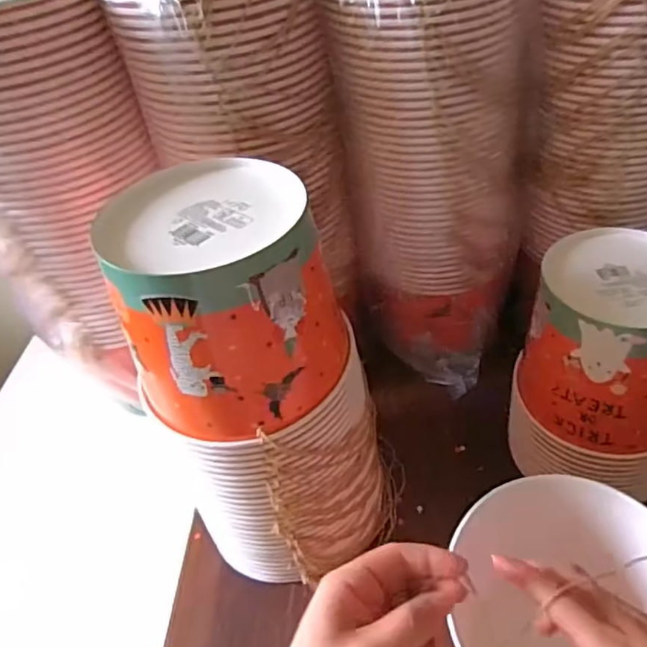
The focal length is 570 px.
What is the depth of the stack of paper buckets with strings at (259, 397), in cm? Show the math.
Opposite edges: (183, 164), (313, 581)
Actual size ≈ 34.2 cm
Apparent size = sqrt((313 - 183)^2 + (581 - 164)^2) = 437 px
Distance = focal length * actual size / apparent size = 570 * 34.2 / 437 = 44.6 cm
